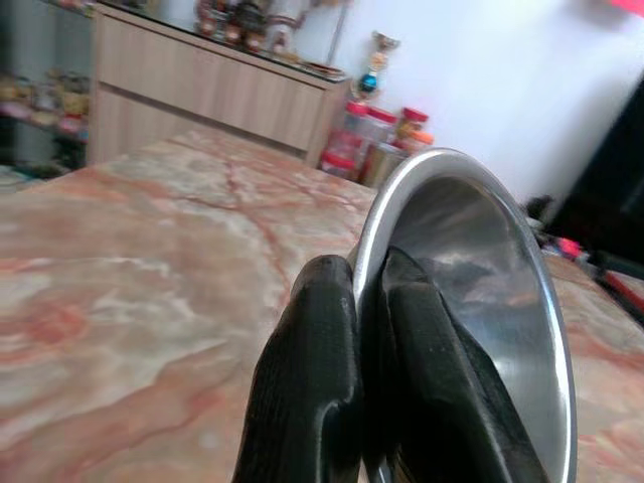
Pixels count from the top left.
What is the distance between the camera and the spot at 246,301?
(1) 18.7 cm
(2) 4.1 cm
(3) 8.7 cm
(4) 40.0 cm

(4)

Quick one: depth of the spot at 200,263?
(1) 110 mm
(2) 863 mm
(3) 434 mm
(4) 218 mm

(3)

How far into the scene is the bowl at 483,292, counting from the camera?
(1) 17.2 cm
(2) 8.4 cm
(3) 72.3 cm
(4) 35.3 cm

(1)

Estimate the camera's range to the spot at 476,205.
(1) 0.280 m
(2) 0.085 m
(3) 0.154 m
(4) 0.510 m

(3)

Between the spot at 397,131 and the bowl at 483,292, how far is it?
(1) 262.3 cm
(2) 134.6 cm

(2)

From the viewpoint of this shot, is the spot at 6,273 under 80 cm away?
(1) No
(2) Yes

(2)

